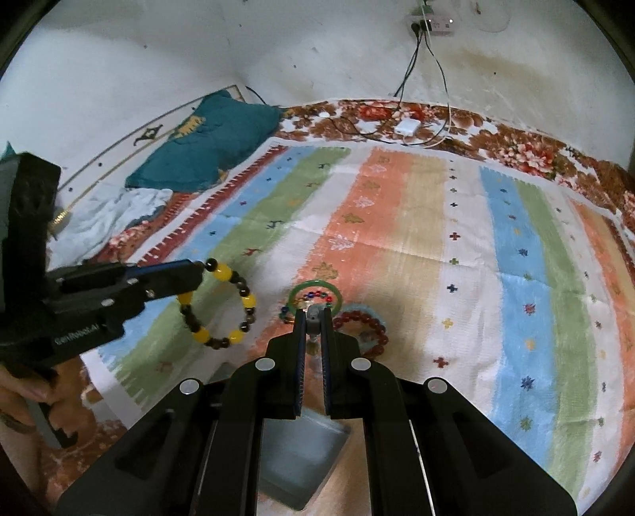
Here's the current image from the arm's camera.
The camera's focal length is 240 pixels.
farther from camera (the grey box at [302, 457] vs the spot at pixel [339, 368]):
The grey box at [302, 457]
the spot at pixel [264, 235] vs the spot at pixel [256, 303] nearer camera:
The spot at pixel [256, 303]
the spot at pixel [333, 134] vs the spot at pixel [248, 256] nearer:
The spot at pixel [248, 256]
